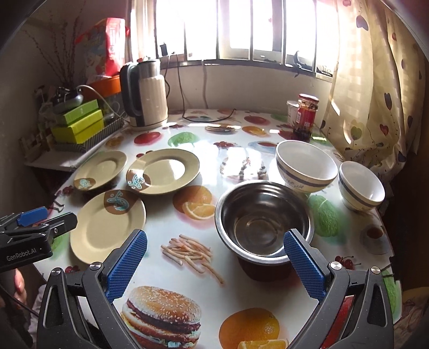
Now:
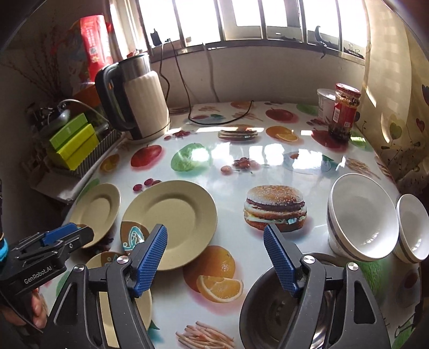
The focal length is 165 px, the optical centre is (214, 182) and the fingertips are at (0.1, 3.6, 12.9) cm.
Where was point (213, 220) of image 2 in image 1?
[198, 168]
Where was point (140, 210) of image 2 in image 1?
[142, 165]
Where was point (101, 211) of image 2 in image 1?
[107, 169]
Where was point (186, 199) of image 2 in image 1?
[178, 159]
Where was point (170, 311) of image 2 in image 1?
[159, 227]
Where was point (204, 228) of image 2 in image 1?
[190, 173]
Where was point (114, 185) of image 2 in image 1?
[122, 151]
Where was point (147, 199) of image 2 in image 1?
[149, 158]
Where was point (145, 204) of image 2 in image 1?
[147, 162]
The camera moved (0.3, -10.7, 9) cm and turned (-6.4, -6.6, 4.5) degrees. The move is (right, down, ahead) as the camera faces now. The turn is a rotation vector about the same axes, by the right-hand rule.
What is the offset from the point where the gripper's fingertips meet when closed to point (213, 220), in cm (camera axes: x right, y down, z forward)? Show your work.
Match in image 1: (198, 168)
Lens distortion: small
Corrected for the turn = (198, 168) rotated by (6.4, 6.6, -4.5) degrees = (215, 150)
Shift in y = 150 - 220 = -70 px
Pixels from centre = 150 - 182 = -32 px
Depth = (focal length * move down - pixels from centre * move ahead) / shift = (165 * (-10.7) - (-32) * 9) / (-70) = (-1765.5 - (-288)) / (-70) = -1477.5 / (-70) = 21.1 cm
Right of the camera = (x - centre x) * depth / focal length = (213 - 214) * 21.1 / 165 = -0.1 cm
Down from the camera = (y - centre y) * depth / focal length = (220 - 182) * 21.1 / 165 = 4.9 cm
Offset = (right, down, depth) - fingertips = (-0.1, 4.9, 21.1) - (0.1, 3.6, 12.9) = (-0.2, 1.3, 8.2) cm
Is that point where the fingertips would close? no
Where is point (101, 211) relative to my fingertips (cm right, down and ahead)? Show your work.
Match in image 1: (107, 169)
Lens distortion: too large to triangulate
Depth ~ 25.6 cm
Right of the camera ~ -21.4 cm
Down from the camera ~ 5.6 cm
Offset = (right, down, depth) - fingertips = (-21.4, 5.6, 25.6) - (0.1, 3.6, 12.9) = (-21.5, 2.0, 12.7) cm
Is that point where the fingertips would close? no
